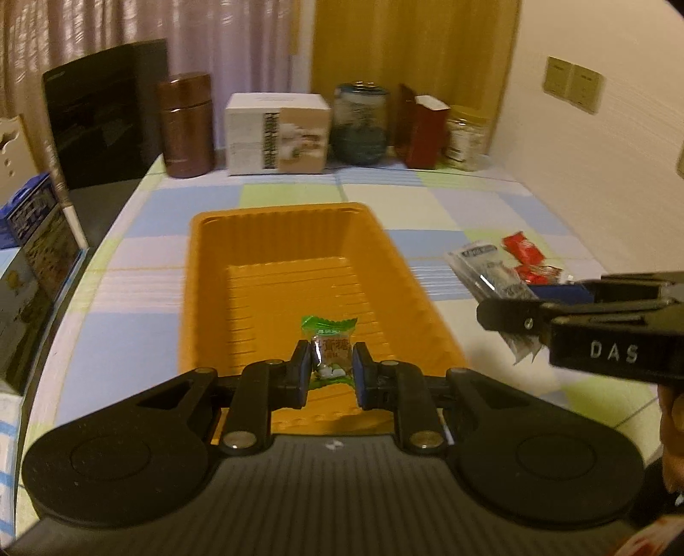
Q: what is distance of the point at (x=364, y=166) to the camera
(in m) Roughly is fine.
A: 0.63 m
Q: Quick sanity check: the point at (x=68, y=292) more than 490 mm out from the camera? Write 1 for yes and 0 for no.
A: 1
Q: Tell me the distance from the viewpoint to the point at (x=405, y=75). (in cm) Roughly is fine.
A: 62 cm
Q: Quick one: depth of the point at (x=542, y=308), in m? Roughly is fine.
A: 0.13 m
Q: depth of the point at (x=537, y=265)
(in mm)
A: 414 mm
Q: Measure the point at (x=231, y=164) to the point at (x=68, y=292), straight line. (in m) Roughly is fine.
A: 0.61 m
